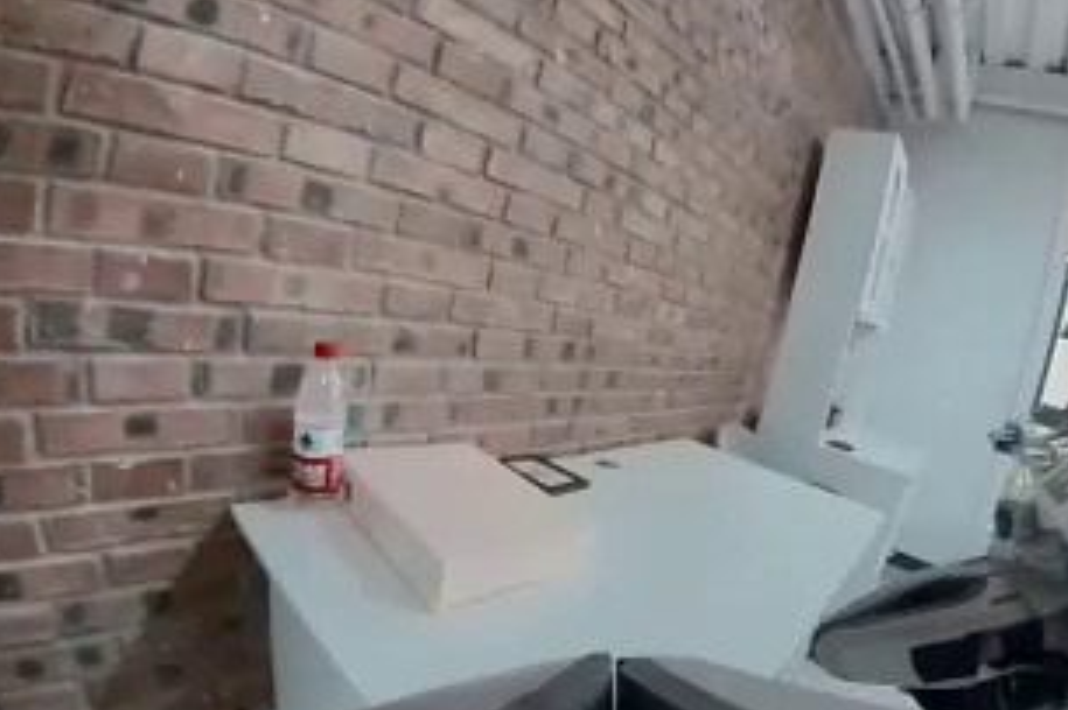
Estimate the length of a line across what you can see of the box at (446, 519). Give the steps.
True span ≈ 24.9 cm
Edges: (367, 537), (549, 497)
Span in the image = √((549 - 367)² + (537 - 497)²) = 186 px
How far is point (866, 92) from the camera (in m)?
2.30
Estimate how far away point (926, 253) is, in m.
2.68
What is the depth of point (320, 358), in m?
0.62
